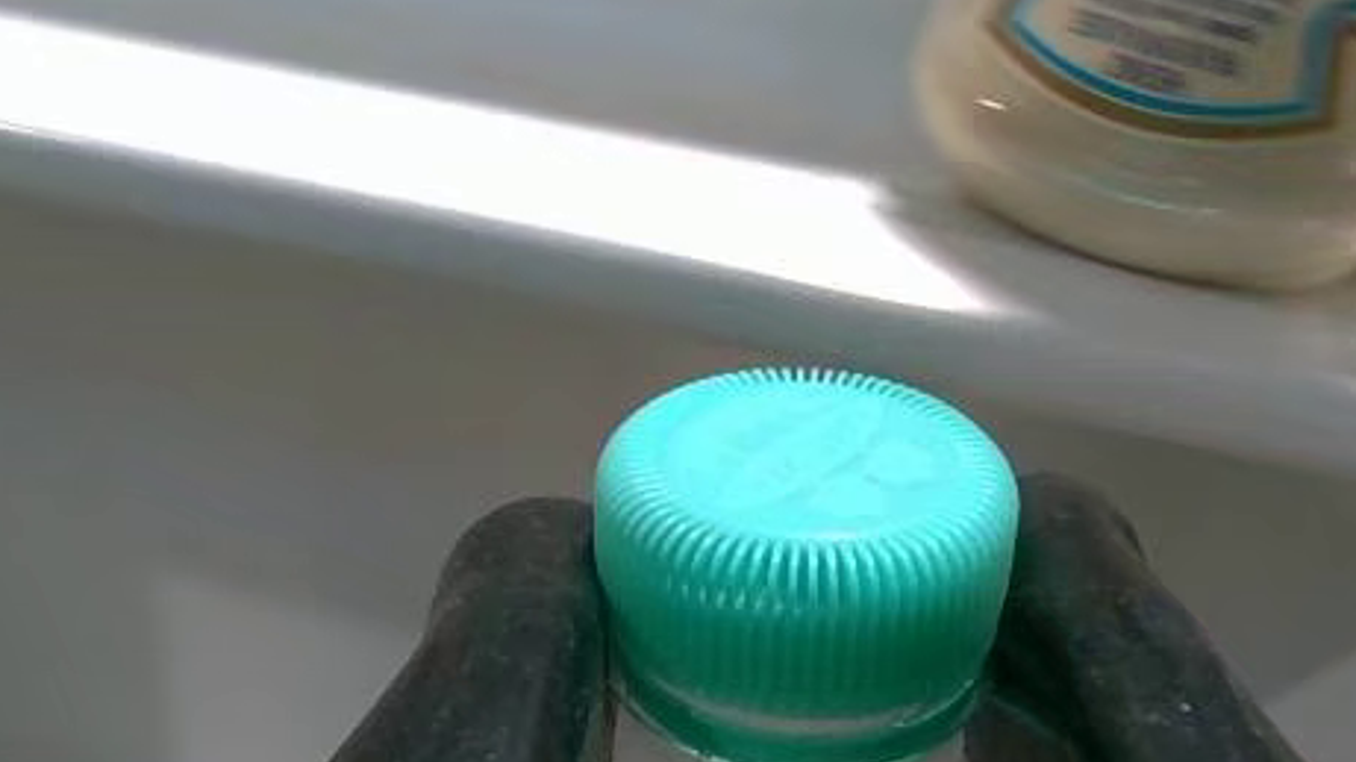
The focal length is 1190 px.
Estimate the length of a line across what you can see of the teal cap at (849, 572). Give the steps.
Actual span ≈ 2.8 cm
Edges: (598, 572), (1010, 572)
Span in pixels = 1010 − 598 = 412 px
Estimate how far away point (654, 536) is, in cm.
7.8
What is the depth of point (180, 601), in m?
0.226
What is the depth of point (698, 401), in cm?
9.3
